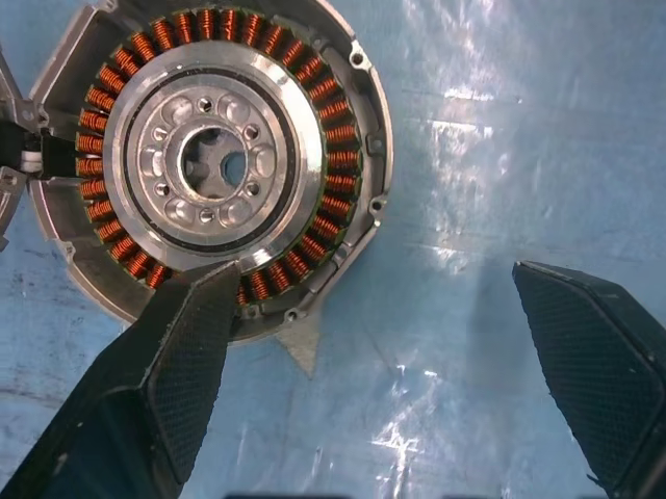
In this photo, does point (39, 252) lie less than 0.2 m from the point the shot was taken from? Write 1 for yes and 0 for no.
1

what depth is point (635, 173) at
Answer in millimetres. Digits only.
118

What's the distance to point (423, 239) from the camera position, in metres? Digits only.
0.127

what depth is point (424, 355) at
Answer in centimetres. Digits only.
13.2

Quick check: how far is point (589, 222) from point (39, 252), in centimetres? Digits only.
18.3

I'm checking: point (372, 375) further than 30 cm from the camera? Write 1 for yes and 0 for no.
0

